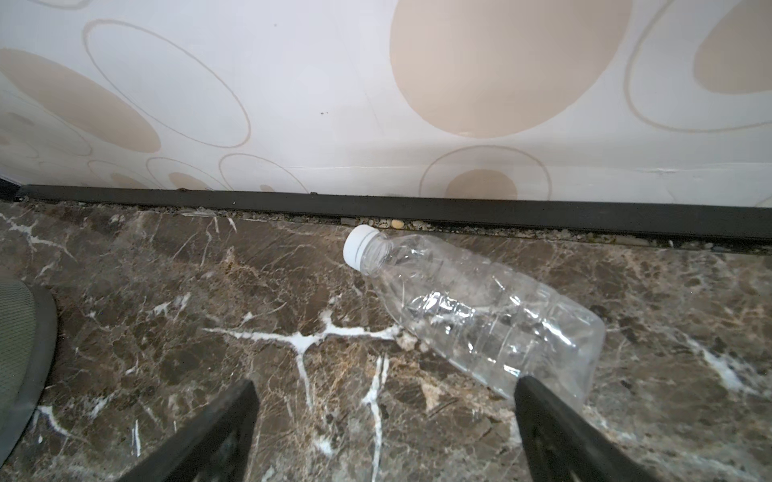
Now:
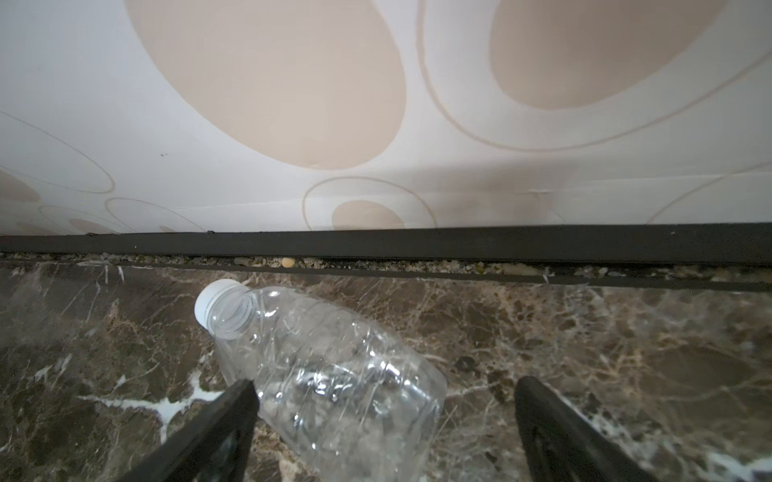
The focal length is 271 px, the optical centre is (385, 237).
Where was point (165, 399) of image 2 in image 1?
[297, 333]
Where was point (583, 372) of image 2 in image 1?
[709, 321]
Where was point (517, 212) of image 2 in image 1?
[635, 189]
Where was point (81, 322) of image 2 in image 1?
[196, 265]
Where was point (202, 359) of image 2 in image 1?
[331, 300]
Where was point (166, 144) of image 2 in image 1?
[337, 102]
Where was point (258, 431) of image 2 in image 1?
[397, 361]
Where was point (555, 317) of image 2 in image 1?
[681, 276]
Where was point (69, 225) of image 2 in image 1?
[166, 179]
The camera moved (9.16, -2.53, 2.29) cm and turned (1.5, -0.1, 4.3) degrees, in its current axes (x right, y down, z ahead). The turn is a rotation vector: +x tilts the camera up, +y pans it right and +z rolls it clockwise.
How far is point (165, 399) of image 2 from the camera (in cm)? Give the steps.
Same point in image 1: (297, 333)
Lens distortion: small, but non-square pixels can throw off triangulation
Depth by eye ≈ 19.1 cm
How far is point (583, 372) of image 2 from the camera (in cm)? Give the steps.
Same point in image 1: (709, 321)
Lens distortion: small, but non-square pixels can throw off triangulation
Depth by eye ≈ 12.6 cm
